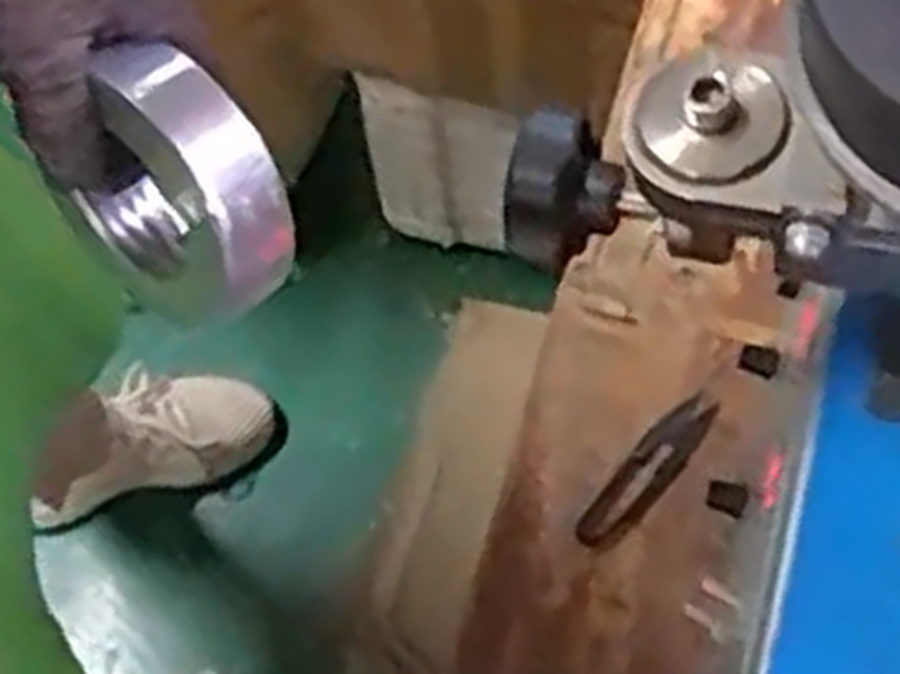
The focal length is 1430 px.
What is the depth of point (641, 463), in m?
0.722
